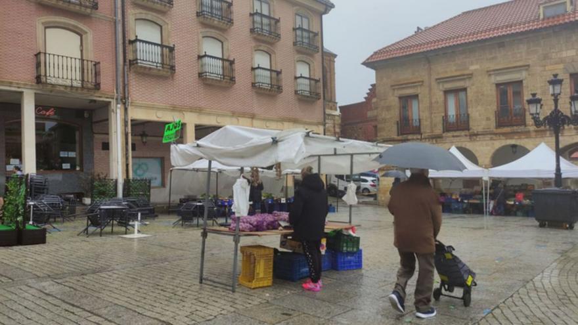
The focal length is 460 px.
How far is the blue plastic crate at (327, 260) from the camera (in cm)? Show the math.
Edge pixels: (326, 250), (327, 270)
Actual size ≈ 33.3 cm
Size in pixels = √((327 − 326)² + (270 − 250)²) = 20 px
Distance from the camera = focal length × actual size ÷ size in pixels = 460 × 33.3 ÷ 20 = 765.9 cm
